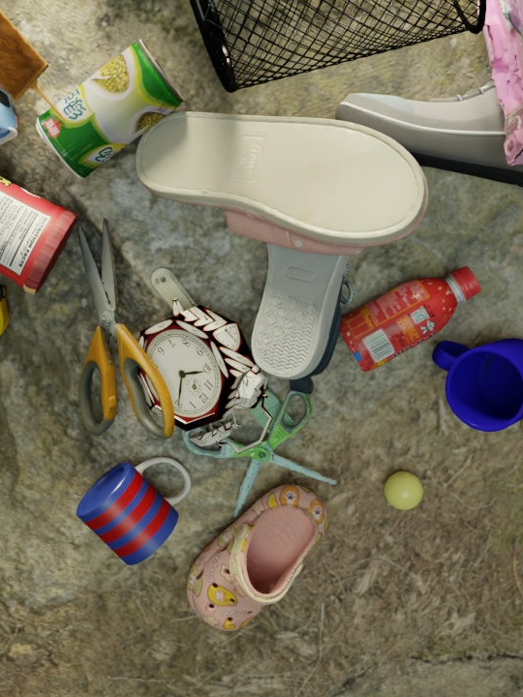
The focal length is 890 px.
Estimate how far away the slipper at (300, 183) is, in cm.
78.6
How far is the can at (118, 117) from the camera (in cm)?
79.7
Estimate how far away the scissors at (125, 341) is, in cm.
85.3
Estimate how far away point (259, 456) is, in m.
0.913
